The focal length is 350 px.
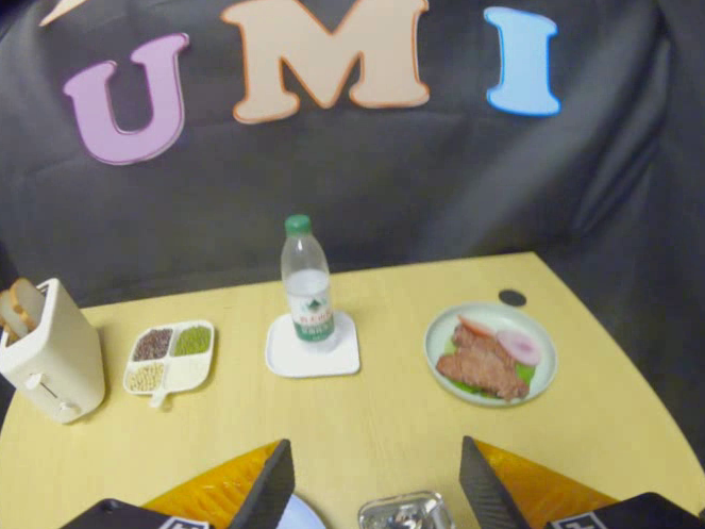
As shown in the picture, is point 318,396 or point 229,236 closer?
point 318,396

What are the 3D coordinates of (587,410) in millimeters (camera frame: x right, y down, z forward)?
(331, 225, 368)

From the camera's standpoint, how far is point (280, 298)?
636mm

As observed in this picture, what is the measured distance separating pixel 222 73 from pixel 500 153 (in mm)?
566

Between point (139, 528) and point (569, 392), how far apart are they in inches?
20.92

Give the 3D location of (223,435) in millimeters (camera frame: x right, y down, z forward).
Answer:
(-173, 245, 377)

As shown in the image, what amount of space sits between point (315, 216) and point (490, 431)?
0.547 metres

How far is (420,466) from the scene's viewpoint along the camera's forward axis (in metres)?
0.332

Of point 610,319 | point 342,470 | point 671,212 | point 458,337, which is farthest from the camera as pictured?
point 610,319

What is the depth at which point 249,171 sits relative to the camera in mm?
633

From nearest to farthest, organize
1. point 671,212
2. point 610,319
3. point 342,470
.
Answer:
1. point 342,470
2. point 671,212
3. point 610,319

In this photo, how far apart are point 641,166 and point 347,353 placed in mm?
851

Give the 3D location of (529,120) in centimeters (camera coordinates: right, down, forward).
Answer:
(35.0, -35.7, 60.1)

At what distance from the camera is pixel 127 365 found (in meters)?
0.461

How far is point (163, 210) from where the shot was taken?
0.649 m

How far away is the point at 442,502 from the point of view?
21.4 centimetres

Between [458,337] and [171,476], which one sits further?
[458,337]

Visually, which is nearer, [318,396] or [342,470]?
[342,470]

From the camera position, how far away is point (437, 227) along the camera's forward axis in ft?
2.423

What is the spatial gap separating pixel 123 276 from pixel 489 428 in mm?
838

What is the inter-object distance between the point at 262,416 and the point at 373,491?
0.184 meters

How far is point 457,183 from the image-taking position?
2.243 feet

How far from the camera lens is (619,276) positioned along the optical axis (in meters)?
0.760
